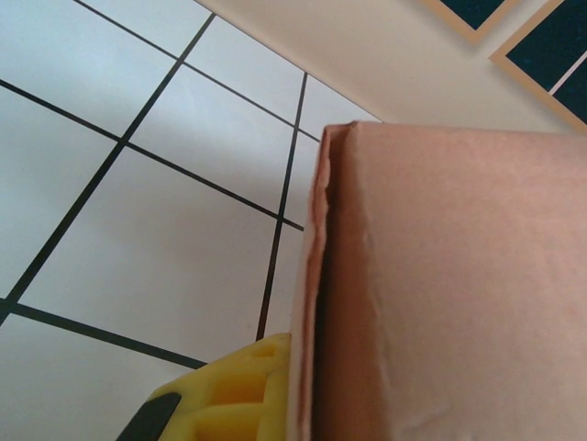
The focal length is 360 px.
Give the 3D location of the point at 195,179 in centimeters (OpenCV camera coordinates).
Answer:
(-5.5, -2.5, 20.9)

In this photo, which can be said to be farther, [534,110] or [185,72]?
[534,110]

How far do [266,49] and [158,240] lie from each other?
0.805 feet

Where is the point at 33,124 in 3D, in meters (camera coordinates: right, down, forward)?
(-0.125, -0.048, 0.174)

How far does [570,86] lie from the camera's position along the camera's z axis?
0.379m

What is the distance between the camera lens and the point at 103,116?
19.9 cm

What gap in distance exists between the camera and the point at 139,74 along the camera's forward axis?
233mm

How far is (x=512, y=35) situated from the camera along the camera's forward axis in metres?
0.349

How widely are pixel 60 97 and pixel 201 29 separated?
15.4 centimetres

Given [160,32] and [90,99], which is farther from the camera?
[160,32]

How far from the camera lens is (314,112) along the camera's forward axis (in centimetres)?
32.5

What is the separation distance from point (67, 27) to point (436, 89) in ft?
1.130

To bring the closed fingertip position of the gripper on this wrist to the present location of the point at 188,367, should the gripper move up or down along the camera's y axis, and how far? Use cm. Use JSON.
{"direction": "down", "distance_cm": 2.6}

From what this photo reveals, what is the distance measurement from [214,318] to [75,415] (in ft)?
0.207

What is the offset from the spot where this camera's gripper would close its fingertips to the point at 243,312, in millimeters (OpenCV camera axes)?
(-25, 10, 85)

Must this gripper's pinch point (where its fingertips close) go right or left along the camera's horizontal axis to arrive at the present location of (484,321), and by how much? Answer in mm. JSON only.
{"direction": "right", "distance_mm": 19}

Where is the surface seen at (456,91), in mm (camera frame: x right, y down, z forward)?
(180, -143, 394)

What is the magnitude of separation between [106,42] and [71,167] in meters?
0.110

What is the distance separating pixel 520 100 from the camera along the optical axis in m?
0.394

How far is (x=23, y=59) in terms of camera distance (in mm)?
192

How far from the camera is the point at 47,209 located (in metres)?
0.155

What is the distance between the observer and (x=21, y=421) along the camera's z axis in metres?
0.115

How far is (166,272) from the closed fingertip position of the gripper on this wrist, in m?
0.097

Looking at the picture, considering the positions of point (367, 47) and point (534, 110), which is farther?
point (534, 110)

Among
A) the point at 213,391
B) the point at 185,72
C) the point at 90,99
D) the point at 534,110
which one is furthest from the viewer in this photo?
the point at 534,110

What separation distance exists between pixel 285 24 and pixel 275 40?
0.019 metres

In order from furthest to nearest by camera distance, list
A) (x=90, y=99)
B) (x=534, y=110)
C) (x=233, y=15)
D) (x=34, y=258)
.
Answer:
(x=534, y=110)
(x=233, y=15)
(x=90, y=99)
(x=34, y=258)
